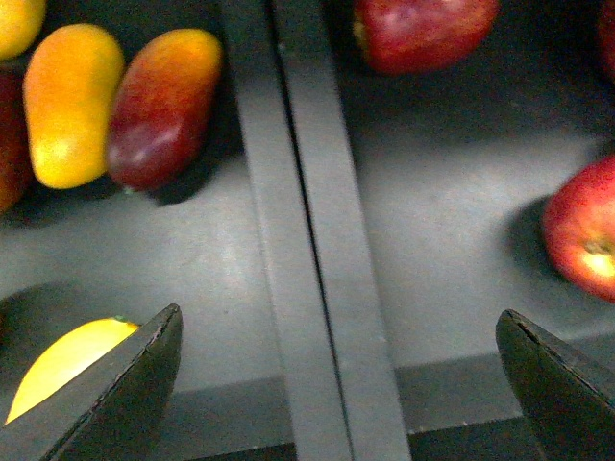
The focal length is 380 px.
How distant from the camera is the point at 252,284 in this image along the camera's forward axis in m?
0.267

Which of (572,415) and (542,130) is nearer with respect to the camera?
(572,415)

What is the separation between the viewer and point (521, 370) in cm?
9.0

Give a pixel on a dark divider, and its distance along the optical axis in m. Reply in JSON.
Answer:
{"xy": [299, 230], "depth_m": 0.198}

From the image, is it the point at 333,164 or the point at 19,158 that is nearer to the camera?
the point at 333,164

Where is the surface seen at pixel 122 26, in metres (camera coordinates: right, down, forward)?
(-0.151, -0.170, 0.309)

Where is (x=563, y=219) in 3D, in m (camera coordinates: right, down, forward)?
(0.140, -0.009, 0.207)

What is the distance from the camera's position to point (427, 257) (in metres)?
0.252

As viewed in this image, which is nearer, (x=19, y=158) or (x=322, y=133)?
(x=322, y=133)

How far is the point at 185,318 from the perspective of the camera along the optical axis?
26.6 cm

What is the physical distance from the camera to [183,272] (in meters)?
0.273

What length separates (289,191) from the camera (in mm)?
202

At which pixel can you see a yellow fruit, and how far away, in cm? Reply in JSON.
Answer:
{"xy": [63, 360], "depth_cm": 21.7}

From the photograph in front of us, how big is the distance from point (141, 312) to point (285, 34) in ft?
0.678

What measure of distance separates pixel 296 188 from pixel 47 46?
8.15 inches

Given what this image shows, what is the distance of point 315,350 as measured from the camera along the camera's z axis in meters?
0.186

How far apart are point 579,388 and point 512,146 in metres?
0.229

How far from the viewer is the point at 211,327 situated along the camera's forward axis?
0.264 metres

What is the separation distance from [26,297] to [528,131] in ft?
1.251
